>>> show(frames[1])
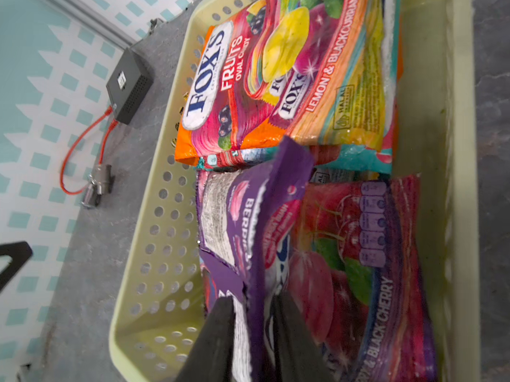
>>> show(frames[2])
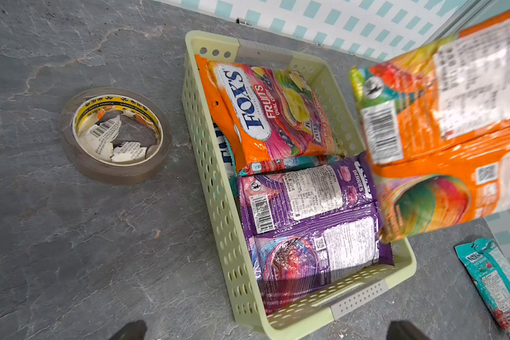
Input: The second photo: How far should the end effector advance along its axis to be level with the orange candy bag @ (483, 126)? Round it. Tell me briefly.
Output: Something like 4 in.
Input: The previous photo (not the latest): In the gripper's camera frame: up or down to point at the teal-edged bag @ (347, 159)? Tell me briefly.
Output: The gripper should go up.
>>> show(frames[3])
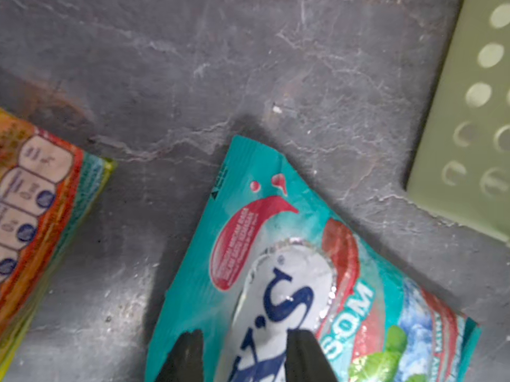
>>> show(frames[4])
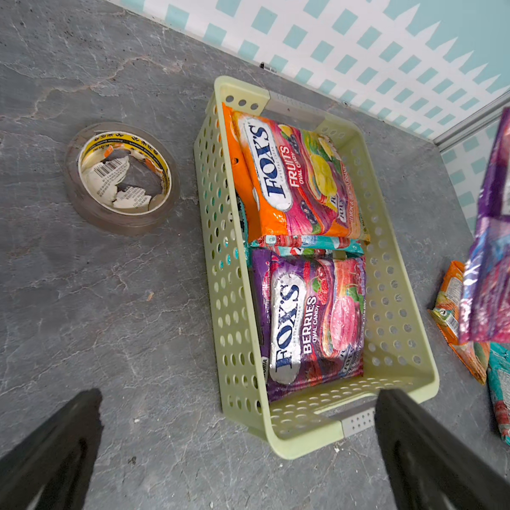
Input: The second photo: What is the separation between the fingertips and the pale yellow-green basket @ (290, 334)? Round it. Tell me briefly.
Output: 4 in, roughly.
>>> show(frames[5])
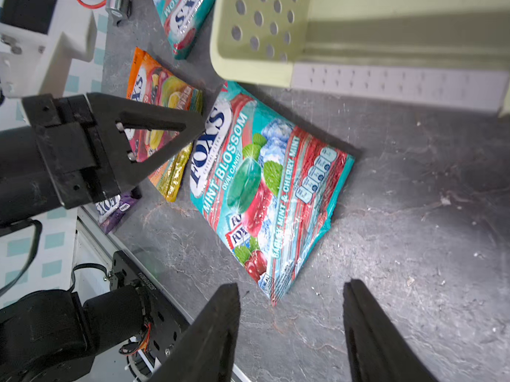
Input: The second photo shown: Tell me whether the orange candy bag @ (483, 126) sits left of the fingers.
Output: no
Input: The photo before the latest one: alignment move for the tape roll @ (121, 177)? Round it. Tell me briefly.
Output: 4 in to the left and 1 in up, then it's aligned.
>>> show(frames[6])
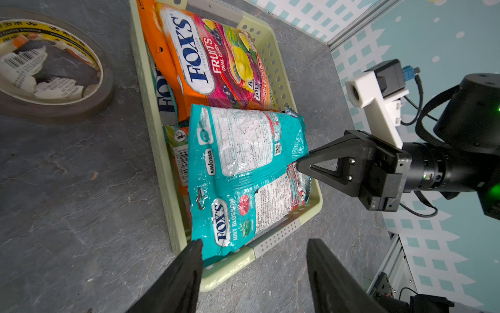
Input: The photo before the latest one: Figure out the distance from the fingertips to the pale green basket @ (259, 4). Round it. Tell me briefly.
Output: 7 in, roughly.
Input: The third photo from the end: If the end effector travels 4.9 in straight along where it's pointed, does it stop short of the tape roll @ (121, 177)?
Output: yes
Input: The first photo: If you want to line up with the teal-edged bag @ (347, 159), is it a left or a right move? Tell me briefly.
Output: My answer: right.
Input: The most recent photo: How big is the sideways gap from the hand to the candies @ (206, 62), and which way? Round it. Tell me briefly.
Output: For the candies @ (206, 62): 2 in to the left.
